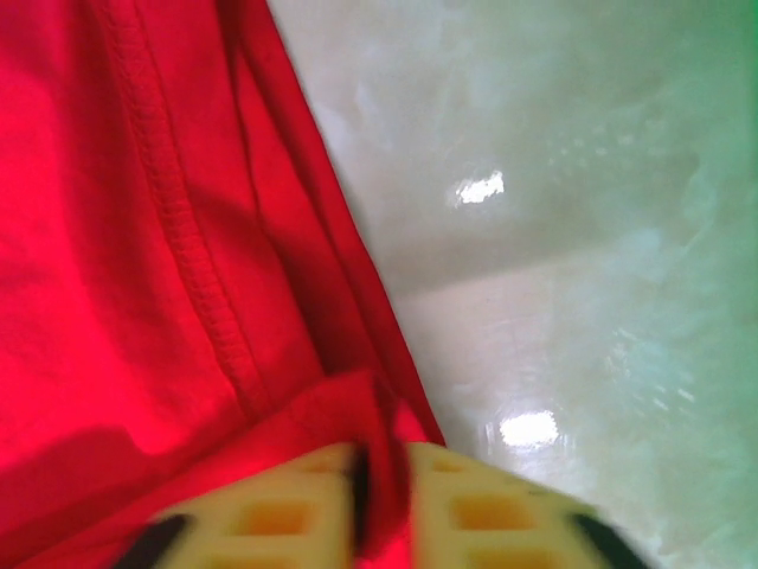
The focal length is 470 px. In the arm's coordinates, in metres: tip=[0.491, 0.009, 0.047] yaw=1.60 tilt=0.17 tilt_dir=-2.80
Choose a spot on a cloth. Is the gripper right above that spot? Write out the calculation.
Cloth: pixel (129, 274)
Spot straight below the gripper: (382, 465)
Gap right in the image ≈ -0.059 m
Gap up in the image ≈ 0.033 m
Image right, in the arm's axes = (cos(yaw), sin(yaw)) = (cos(1.60), sin(1.60)) = (-0.029, 1.000)
Image up, in the arm's axes = (-sin(yaw), cos(yaw)) = (-1.000, -0.029)
Move = gap right × image right + gap up × image up = -0.059 × (-0.029, 1.000) + 0.033 × (-1.000, -0.029) = (-0.031, -0.060) m
New position = tip + move = (0.491, 0.009) + (-0.031, -0.060) = (0.460, -0.051) m
Length of the move = √((-0.031)² + (-0.060)²) = 0.068 m
Lined up (within 0.02 m)? 0.068 ≥ 0.02, so no
